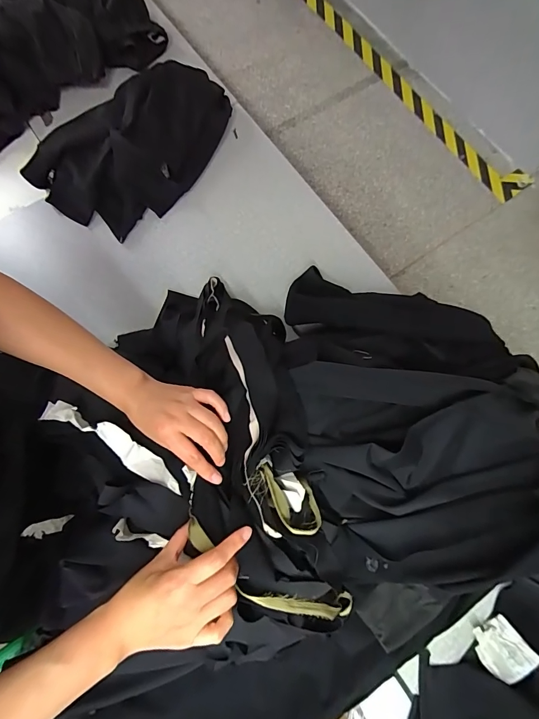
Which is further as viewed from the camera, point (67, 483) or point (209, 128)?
point (209, 128)

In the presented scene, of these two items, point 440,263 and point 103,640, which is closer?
point 103,640

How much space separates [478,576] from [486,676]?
0.15 metres

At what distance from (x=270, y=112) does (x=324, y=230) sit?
4.452ft

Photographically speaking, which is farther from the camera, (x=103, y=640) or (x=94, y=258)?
(x=94, y=258)

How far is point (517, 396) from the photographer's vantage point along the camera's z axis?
541 mm

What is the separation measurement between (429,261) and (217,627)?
155.3cm

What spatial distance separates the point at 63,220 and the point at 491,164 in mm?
1811

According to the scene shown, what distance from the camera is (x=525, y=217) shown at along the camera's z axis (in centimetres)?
162.9

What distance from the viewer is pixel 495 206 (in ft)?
5.38

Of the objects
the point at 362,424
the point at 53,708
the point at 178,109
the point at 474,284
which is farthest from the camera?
the point at 474,284

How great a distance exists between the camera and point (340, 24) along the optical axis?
1.81 meters

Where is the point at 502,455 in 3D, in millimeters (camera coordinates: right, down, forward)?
(327, 135, 523)

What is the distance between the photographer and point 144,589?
14.42 inches

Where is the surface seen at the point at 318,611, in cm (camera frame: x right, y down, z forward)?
(5.5, 28.2, 41.6)

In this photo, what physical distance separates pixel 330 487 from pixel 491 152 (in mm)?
1890

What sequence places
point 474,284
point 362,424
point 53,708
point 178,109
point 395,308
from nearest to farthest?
point 53,708 < point 362,424 < point 395,308 < point 178,109 < point 474,284

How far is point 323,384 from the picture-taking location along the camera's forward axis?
48.3 cm

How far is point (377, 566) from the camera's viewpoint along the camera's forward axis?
47.4cm

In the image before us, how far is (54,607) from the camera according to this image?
492 millimetres

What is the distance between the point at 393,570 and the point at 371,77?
213.7 cm

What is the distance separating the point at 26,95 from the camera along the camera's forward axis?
69.9 centimetres

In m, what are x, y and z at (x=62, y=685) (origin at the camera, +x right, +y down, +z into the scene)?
(-0.178, 0.281, 0.321)
